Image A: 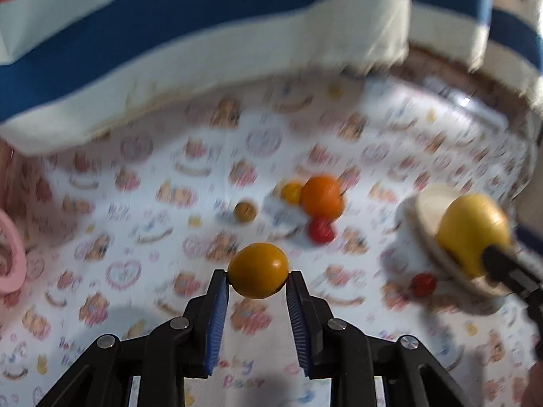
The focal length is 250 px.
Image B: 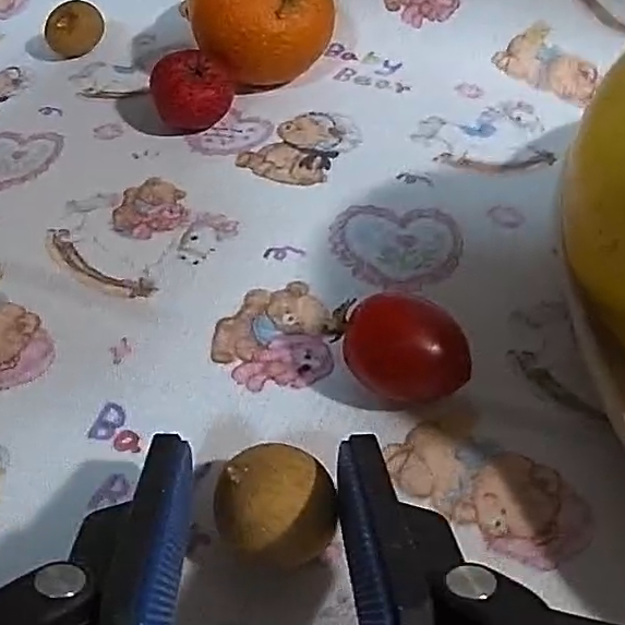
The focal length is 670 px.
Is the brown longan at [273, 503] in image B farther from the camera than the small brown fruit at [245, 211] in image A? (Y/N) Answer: N
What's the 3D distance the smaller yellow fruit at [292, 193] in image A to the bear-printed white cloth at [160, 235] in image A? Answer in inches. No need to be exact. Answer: 6 inches
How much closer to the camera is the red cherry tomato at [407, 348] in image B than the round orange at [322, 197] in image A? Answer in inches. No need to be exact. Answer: 4 inches
